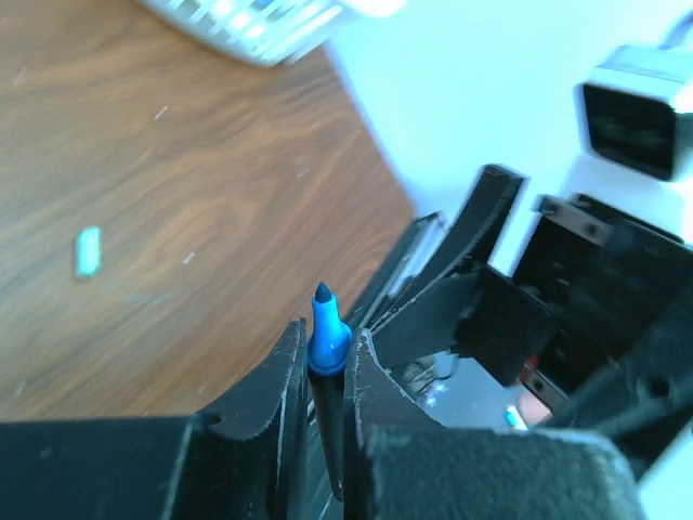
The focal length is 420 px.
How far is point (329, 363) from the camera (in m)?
0.137
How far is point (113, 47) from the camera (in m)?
0.367
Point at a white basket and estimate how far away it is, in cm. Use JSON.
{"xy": [263, 33], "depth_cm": 46.1}
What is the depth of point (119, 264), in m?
0.319
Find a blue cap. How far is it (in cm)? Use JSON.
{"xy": [330, 340], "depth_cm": 13.8}
